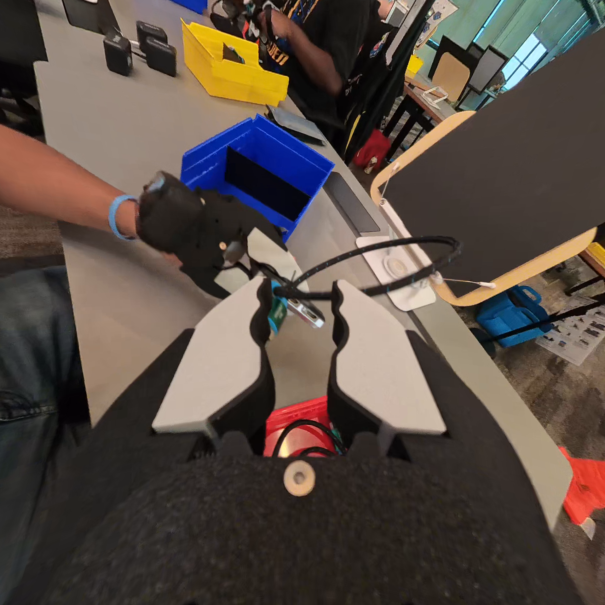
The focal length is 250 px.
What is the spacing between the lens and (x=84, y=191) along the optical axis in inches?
11.69

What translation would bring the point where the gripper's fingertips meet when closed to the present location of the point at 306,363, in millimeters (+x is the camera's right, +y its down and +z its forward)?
(7, 111, 275)

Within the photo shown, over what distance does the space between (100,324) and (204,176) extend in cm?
31.3

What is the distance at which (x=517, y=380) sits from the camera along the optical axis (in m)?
1.767

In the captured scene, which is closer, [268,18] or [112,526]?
[112,526]

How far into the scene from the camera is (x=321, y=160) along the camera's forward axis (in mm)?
589

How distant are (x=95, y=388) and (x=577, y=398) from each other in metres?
2.950

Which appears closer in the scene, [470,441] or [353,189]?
[470,441]

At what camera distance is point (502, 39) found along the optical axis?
4863 mm

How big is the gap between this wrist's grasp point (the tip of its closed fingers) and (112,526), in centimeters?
11.5

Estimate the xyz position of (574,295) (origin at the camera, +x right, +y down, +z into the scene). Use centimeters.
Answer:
(338.9, -8.8, 316.5)

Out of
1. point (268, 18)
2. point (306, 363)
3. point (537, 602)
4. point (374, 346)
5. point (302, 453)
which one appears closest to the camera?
point (537, 602)

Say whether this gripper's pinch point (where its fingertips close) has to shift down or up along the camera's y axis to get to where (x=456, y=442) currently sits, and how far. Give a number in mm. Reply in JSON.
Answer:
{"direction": "down", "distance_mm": 43}

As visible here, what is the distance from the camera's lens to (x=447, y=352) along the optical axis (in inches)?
22.59

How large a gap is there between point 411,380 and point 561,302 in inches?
158.77

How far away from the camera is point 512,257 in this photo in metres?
0.425

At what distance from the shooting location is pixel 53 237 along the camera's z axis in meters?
1.032

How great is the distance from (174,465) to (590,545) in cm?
227.9

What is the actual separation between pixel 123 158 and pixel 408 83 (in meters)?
2.817

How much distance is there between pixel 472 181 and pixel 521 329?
1.586m

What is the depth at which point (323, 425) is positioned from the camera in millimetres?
344

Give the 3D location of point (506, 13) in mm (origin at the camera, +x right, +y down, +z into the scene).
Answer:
(3773, -5332, 4687)

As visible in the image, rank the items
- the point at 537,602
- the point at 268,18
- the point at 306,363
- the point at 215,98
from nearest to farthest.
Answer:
the point at 537,602
the point at 306,363
the point at 215,98
the point at 268,18

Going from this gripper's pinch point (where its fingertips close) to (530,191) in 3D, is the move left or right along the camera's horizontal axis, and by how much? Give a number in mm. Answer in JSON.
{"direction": "right", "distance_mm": 383}

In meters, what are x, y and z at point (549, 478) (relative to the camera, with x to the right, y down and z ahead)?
(0.484, 0.345, 0.497)

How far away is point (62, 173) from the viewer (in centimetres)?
29.4

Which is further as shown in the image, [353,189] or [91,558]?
[353,189]
